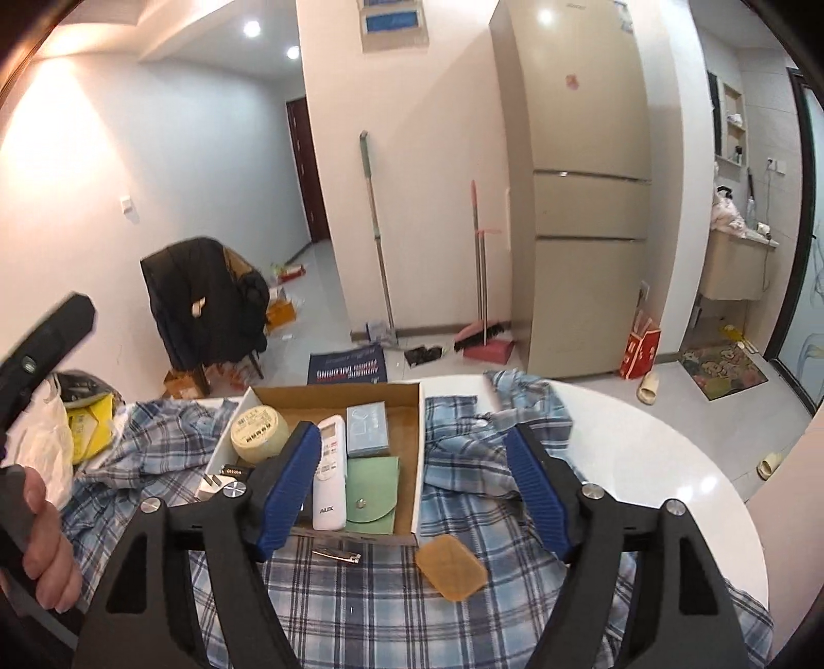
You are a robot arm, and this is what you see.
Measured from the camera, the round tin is 31.9 cm away.
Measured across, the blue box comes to 4.6 cm.
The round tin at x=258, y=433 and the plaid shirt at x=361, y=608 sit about 21.7 cm from each other.
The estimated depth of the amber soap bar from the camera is 21.5 cm.
